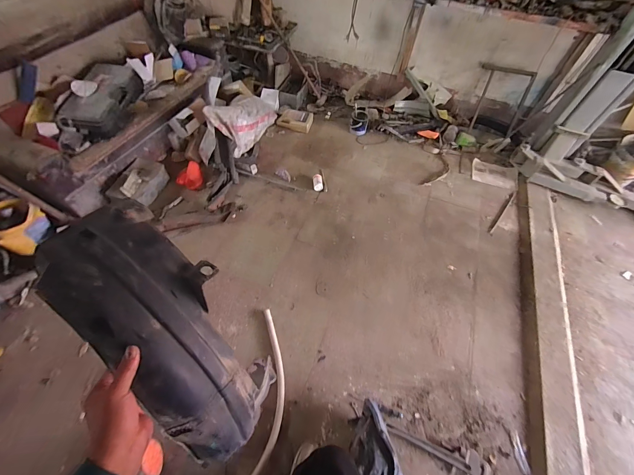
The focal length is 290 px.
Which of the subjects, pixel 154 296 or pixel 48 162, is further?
pixel 48 162

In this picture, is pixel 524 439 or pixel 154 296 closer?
pixel 154 296

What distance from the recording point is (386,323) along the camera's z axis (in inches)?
63.78

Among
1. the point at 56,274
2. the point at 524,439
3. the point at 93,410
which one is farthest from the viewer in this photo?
the point at 524,439

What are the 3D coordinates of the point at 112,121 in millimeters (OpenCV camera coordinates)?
(-1347, -766, 1889)

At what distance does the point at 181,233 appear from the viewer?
188.9cm

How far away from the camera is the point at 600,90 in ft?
6.31

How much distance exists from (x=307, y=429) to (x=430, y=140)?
2.42m

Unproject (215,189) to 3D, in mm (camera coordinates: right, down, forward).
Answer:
(-733, -343, 2056)

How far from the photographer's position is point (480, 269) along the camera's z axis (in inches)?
72.58

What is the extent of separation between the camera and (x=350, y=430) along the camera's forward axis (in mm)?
1312

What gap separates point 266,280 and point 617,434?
1904mm

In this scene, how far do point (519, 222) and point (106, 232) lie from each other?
7.985ft

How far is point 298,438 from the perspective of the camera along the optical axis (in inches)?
51.63

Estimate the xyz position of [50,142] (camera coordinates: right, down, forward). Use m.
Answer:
(-1.624, -0.581, 1.747)

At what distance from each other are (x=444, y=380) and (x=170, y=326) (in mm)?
1466

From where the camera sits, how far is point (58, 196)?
67.34 inches

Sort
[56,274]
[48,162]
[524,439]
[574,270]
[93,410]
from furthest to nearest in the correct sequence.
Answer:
[574,270], [48,162], [524,439], [56,274], [93,410]

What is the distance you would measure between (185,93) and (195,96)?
0.260 feet

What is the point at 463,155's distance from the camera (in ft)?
8.37

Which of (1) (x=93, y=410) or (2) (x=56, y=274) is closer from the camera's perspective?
(1) (x=93, y=410)

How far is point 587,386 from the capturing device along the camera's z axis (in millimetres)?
1485

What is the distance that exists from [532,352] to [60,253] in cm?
202.4
